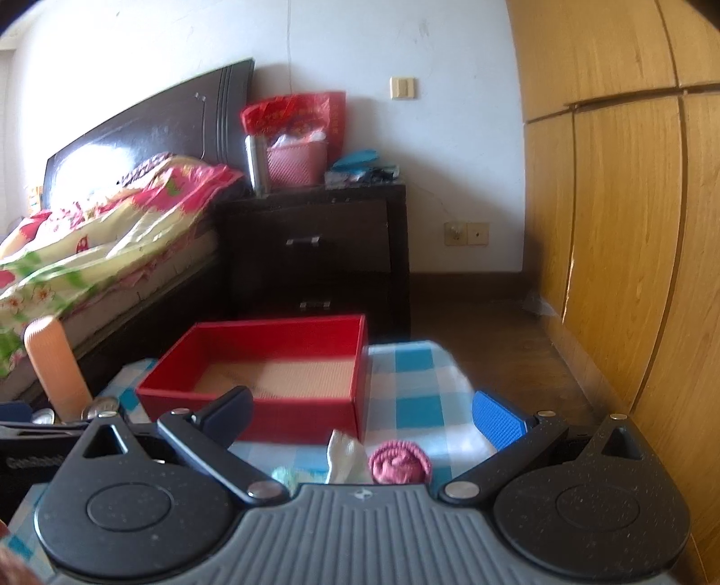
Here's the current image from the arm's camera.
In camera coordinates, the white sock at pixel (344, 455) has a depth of 30.5 cm.
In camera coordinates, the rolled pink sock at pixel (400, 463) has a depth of 27.7 cm.
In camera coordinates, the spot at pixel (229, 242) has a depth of 92.4 cm.
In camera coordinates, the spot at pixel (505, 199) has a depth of 113.4 cm.
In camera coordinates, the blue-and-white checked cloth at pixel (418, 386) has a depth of 43.6 cm.
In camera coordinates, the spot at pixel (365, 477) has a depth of 29.4 cm.
